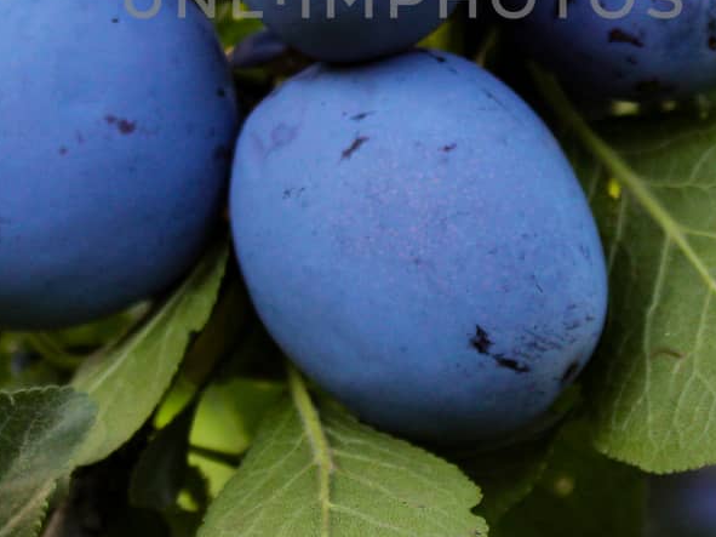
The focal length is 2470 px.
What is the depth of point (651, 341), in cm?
25.5
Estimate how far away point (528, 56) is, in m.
0.27
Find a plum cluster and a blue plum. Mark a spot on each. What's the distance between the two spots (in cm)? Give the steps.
Plum cluster: pixel (345, 6), depth ≈ 24.9 cm
Blue plum: pixel (417, 245), depth ≈ 24.4 cm
Gap across the image ≈ 2.5 cm
Depth gap = 24.9 - 24.4 = 0.5 cm
Total distance = √(gap across the image² + depth gap²) = √(2.5² + 0.5²) = 2.5 cm
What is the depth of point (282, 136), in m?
0.25
